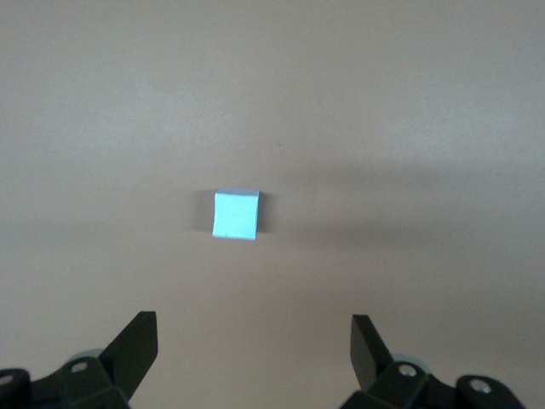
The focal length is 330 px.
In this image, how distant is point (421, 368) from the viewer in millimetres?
106

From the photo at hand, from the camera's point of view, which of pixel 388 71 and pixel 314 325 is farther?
pixel 314 325

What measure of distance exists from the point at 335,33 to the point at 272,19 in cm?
9.3

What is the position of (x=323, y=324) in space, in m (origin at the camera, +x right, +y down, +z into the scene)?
(0.079, 0.191, 0.542)

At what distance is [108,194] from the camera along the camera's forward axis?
0.50m

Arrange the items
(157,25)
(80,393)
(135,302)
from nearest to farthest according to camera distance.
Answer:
(80,393) < (157,25) < (135,302)

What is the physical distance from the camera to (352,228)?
520mm

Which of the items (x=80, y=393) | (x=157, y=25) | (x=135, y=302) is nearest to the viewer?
(x=80, y=393)

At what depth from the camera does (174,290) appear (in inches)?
20.67

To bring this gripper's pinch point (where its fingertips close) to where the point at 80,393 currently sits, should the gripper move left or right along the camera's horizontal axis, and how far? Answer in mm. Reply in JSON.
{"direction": "left", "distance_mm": 46}

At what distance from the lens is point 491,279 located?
54.0 centimetres

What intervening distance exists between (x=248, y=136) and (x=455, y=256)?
38.2cm

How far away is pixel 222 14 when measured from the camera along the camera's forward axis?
18.33 inches

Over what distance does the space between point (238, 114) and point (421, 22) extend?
0.980 ft

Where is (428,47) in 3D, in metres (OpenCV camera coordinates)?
(0.227, -0.237, 0.483)

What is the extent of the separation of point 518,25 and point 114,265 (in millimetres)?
707

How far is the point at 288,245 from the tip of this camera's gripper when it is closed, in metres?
0.36

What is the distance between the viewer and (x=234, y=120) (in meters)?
0.49

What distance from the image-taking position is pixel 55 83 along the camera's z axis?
1.546 ft

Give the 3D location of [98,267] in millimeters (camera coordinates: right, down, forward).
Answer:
(-278, 94, 515)

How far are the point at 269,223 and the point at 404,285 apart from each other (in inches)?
9.54

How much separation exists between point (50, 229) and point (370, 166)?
50.2 centimetres

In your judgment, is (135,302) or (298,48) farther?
(135,302)

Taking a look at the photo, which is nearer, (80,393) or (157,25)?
(80,393)

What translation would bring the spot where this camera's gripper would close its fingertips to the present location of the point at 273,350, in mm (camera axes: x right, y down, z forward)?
(8, 174, 382)

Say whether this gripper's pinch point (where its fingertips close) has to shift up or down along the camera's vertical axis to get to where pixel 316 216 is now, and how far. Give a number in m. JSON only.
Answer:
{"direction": "up", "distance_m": 0.049}

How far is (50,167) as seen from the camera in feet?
1.60
